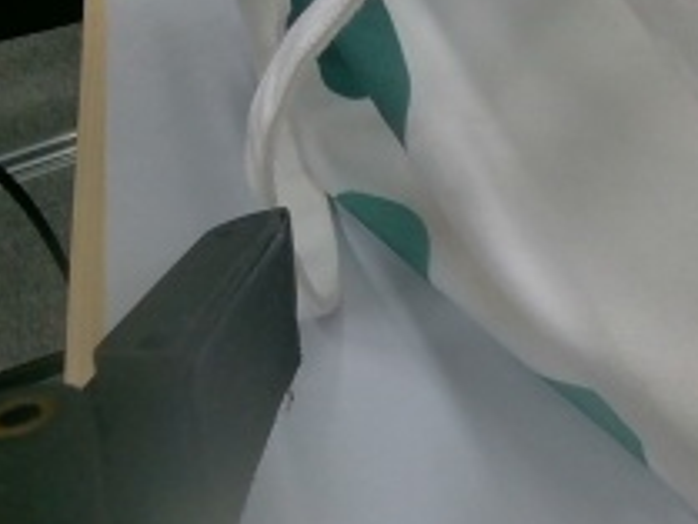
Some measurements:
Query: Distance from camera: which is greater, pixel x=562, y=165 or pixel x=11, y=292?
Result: pixel x=11, y=292
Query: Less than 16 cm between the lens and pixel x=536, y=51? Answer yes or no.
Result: No
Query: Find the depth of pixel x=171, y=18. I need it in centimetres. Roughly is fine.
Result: 42
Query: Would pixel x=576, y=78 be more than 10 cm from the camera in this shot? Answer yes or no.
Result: Yes
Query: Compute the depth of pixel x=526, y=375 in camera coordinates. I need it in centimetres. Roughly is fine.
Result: 25
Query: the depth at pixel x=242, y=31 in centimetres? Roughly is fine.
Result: 40
